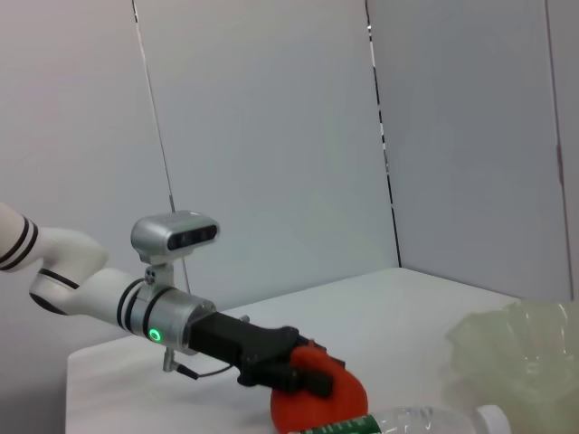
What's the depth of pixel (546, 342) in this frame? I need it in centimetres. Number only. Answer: 55.8
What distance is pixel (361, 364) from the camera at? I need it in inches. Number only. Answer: 24.8
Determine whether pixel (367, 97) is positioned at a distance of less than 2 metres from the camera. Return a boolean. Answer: True
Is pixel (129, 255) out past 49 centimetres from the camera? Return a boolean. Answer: True
